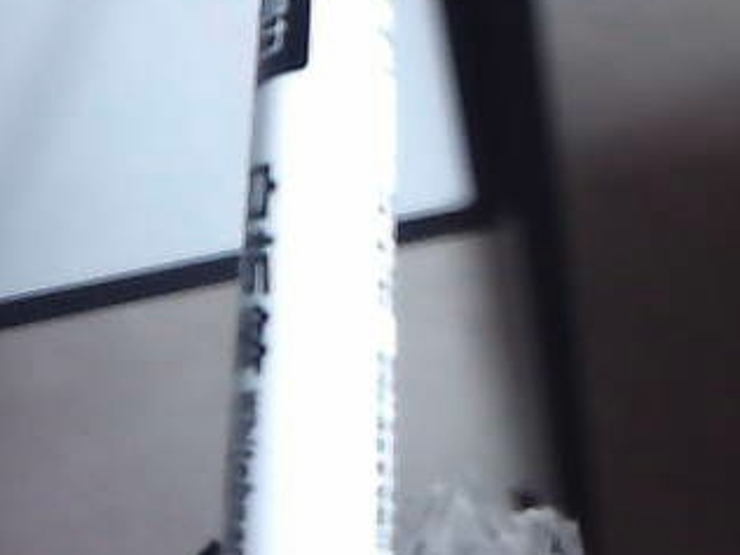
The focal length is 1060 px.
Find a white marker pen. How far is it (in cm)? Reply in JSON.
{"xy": [305, 551], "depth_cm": 8.0}
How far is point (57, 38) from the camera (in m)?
0.387
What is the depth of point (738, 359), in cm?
125.3
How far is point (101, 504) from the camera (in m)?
1.222
